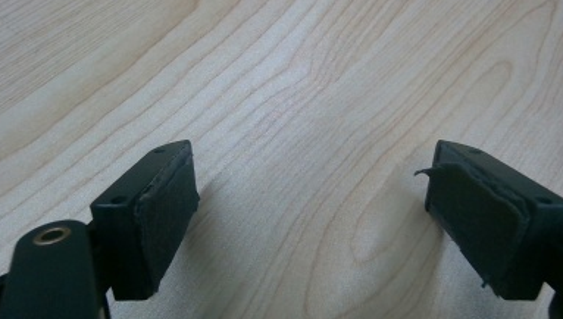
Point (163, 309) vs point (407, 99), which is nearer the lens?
Point (163, 309)
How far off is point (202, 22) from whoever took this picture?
Approximately 146mm
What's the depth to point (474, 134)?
Approximately 119mm
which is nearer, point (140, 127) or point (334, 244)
Point (334, 244)
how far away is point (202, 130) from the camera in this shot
Approximately 121mm
